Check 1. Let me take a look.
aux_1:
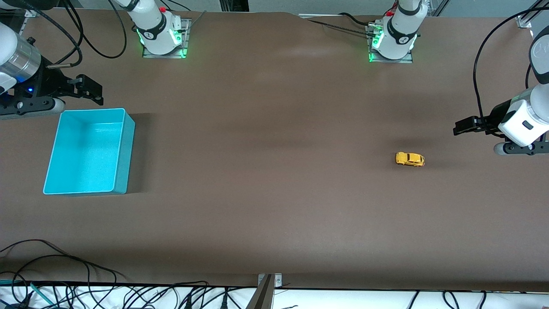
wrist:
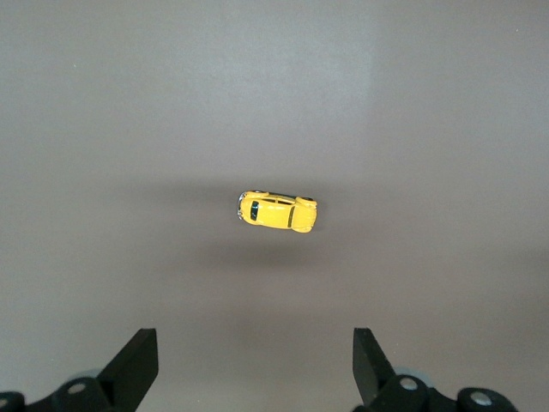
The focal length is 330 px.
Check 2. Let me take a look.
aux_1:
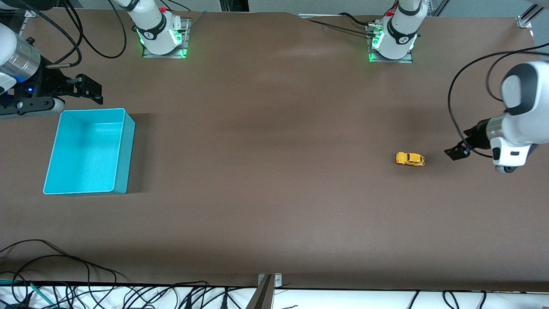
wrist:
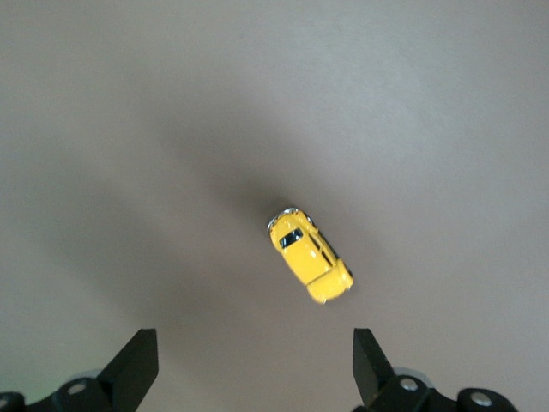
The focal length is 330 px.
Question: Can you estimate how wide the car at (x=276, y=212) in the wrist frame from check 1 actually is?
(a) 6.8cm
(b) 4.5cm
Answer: b

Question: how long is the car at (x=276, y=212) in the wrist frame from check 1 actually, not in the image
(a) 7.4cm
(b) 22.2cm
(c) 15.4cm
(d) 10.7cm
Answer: d

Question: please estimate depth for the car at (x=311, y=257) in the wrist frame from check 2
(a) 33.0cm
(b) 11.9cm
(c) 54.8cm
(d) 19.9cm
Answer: a

